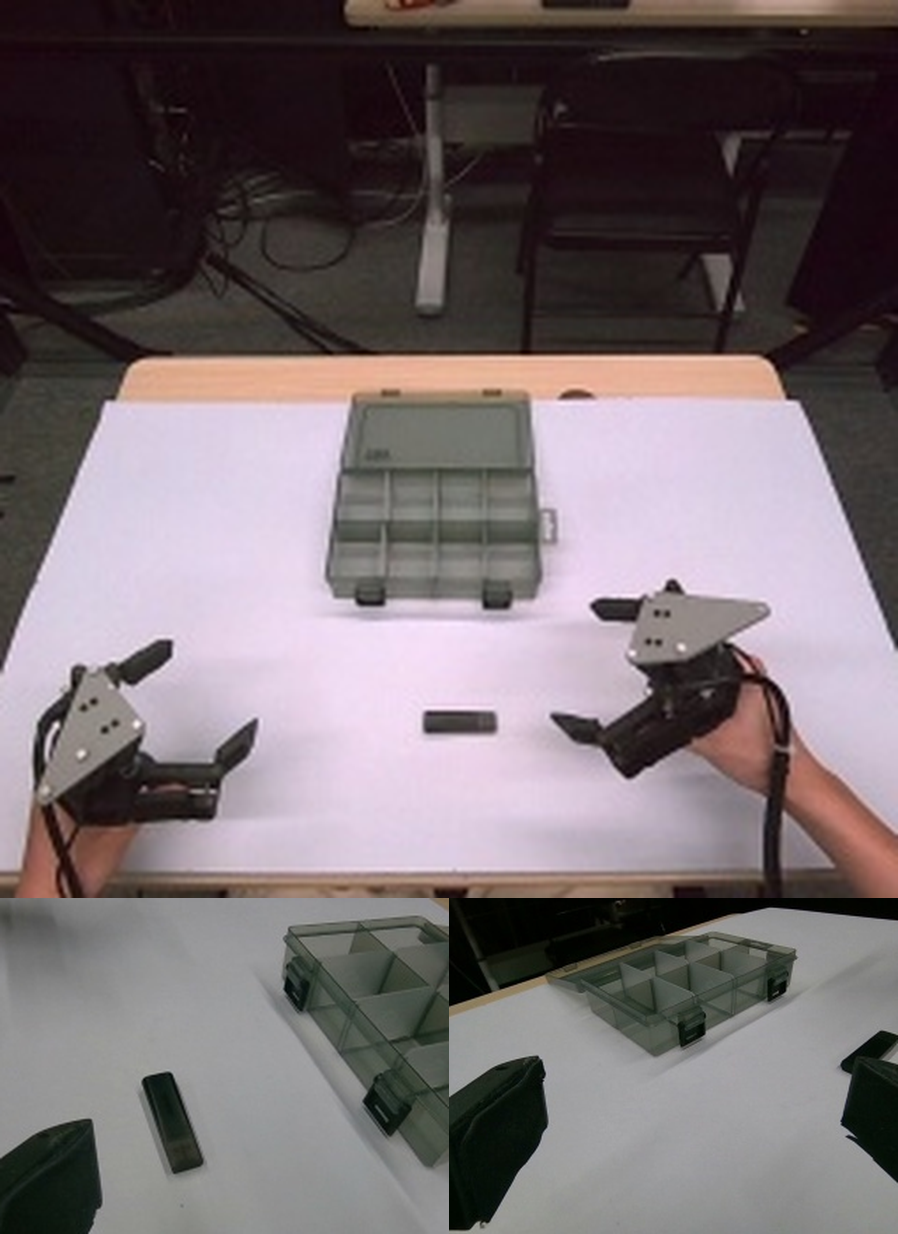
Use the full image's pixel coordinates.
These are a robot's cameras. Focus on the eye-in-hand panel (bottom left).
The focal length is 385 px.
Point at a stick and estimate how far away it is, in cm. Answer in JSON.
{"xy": [172, 1121], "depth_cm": 20.2}
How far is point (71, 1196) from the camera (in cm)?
7.4
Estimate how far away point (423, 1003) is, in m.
0.251
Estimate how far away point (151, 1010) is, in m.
0.272
